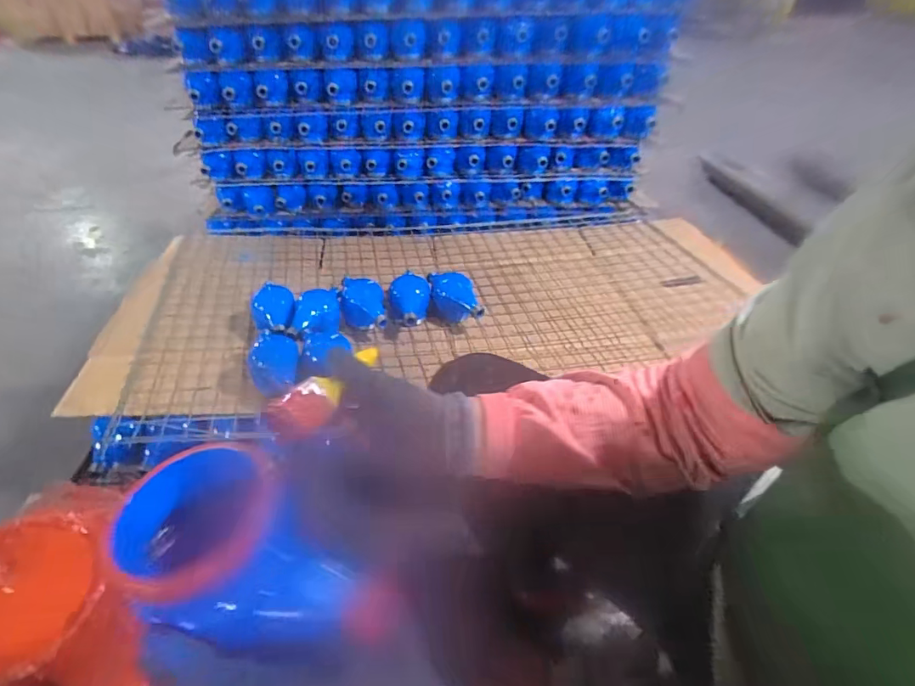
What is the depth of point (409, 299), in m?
0.927
